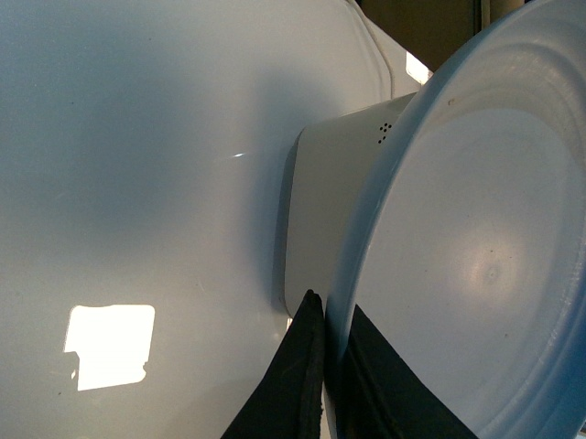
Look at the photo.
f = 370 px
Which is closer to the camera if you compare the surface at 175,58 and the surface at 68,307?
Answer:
the surface at 68,307
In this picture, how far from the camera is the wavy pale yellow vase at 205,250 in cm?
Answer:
no wavy pale yellow vase in this image
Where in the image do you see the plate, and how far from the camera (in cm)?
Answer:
476,265, 14.8 cm
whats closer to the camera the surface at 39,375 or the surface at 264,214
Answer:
the surface at 39,375
